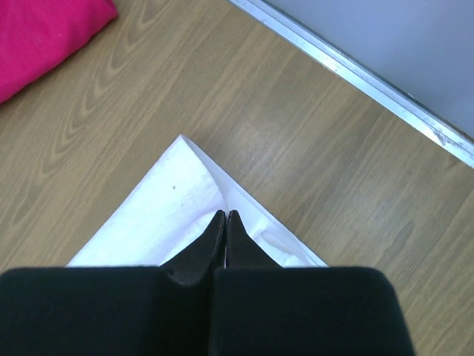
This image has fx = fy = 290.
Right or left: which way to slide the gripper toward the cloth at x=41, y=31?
left

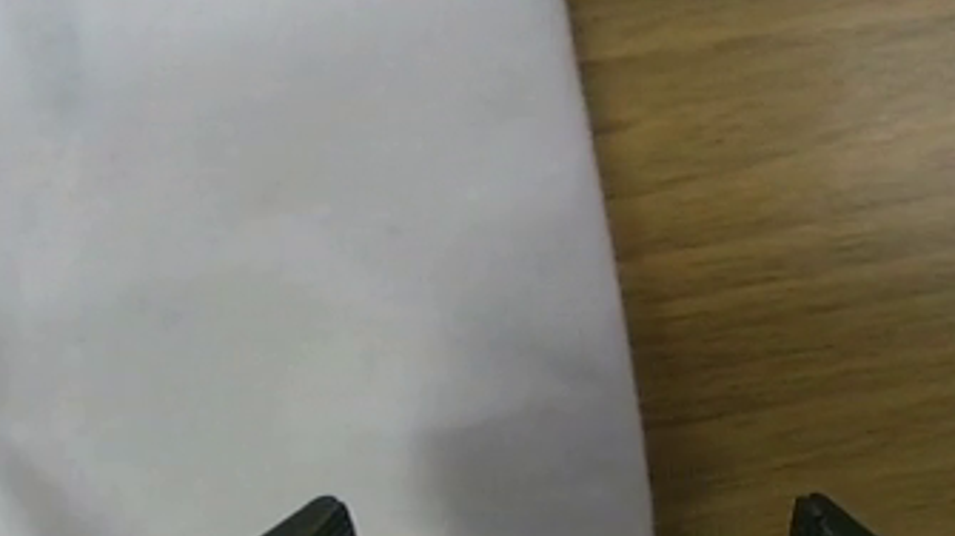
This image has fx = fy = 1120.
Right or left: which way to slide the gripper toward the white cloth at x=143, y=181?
left

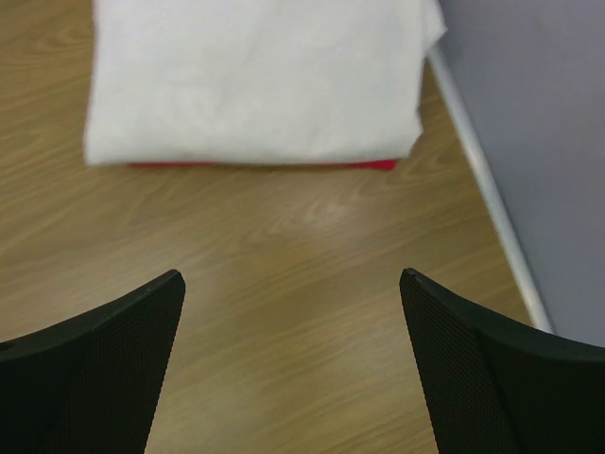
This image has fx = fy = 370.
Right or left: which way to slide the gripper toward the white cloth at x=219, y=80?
left

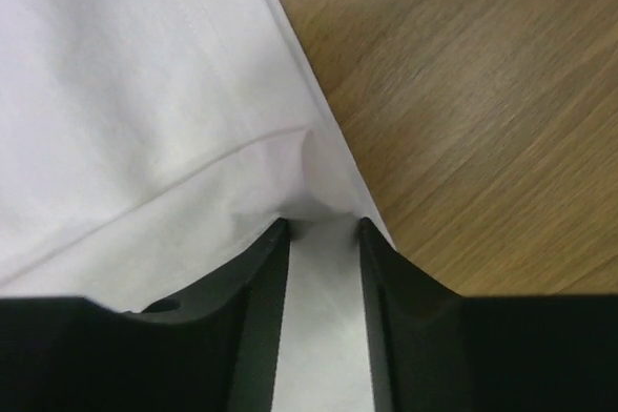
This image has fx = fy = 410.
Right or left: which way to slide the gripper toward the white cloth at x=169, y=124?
left

